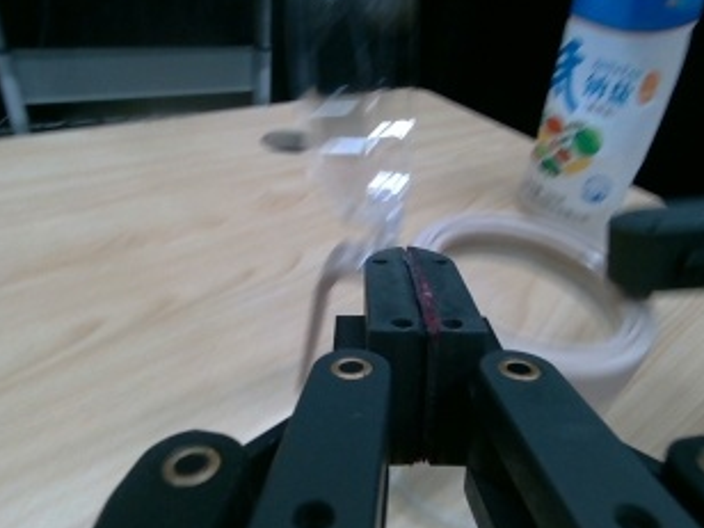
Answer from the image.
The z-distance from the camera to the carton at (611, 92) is 0.317 m.
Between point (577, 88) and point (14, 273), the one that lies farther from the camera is point (577, 88).
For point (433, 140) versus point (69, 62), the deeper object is point (69, 62).
